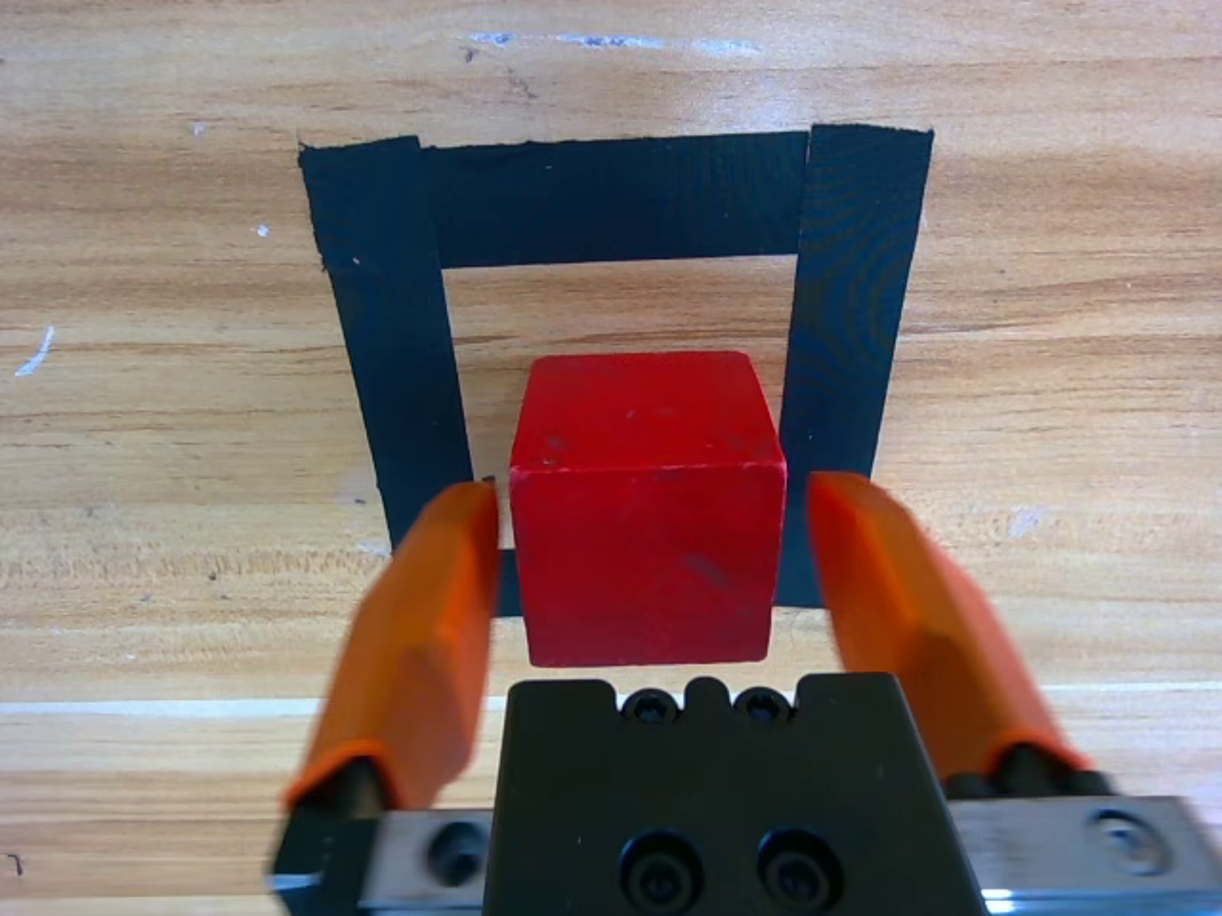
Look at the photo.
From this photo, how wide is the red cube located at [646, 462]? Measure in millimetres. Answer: around 39 millimeters
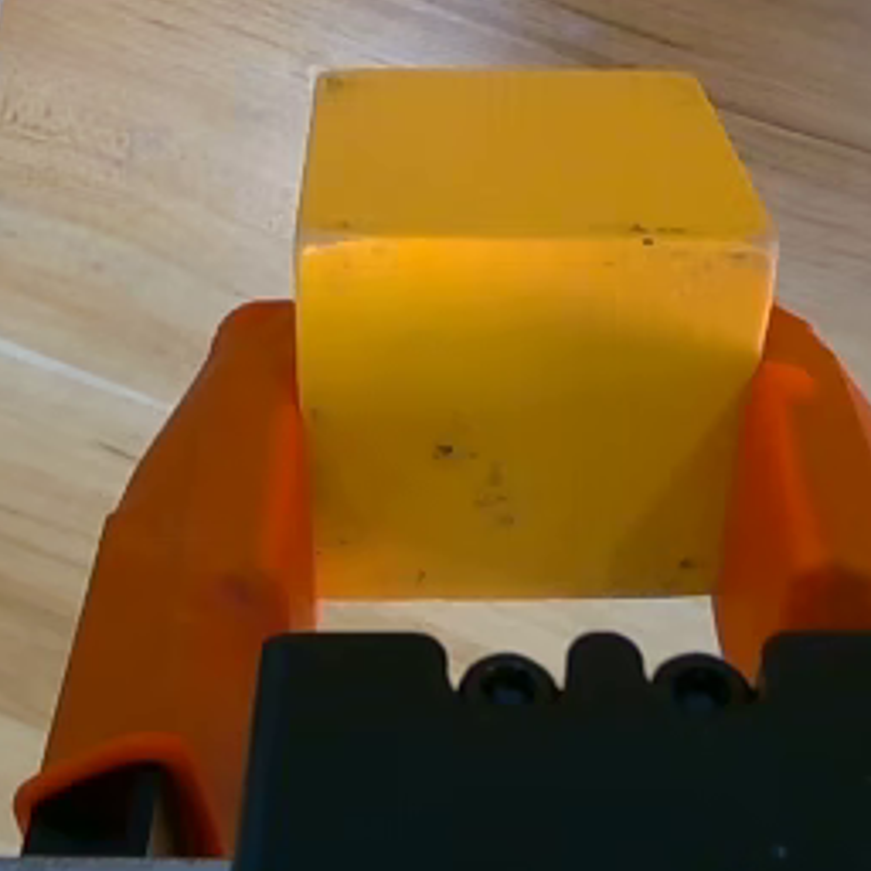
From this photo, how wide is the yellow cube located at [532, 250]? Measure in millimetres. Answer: around 43 millimeters
